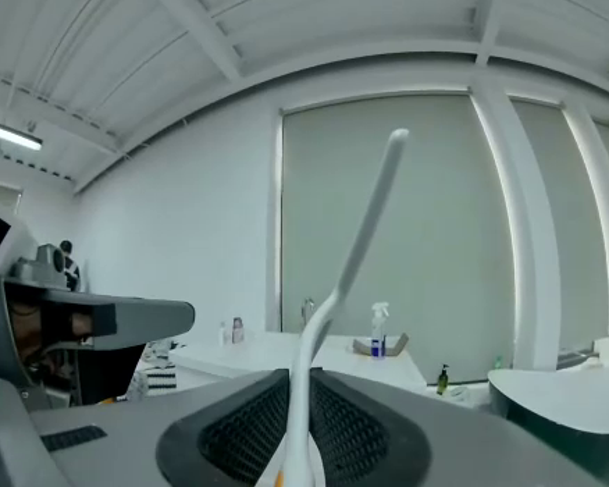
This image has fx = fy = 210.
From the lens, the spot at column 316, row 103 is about 160.2 centimeters away.
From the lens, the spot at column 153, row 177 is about 181.0 centimeters away.
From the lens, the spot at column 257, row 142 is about 148.0 centimeters away.
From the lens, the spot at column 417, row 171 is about 131.3 centimeters away.
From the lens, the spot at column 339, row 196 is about 142.5 centimeters away.
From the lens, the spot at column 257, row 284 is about 124.5 centimeters away.
